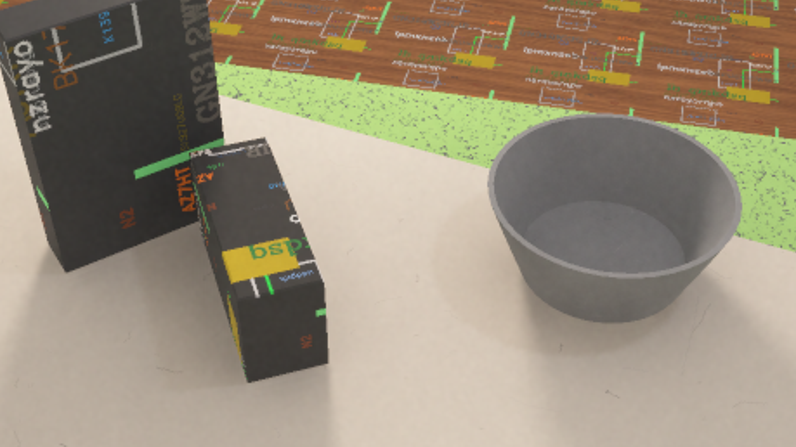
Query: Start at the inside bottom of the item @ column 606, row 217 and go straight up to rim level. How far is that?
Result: 1.5 in
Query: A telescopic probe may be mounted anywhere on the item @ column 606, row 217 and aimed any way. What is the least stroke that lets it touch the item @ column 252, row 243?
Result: 3.1 in
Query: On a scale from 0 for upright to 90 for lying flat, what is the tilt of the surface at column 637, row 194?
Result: 21°
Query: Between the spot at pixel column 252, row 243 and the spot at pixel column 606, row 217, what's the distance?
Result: 6.8 in
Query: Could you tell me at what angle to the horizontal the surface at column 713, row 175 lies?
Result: 69°
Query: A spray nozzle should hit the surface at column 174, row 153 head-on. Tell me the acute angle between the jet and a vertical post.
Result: 90°
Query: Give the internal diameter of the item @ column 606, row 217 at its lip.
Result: 4.0 in
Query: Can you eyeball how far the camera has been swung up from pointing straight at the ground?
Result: 48°
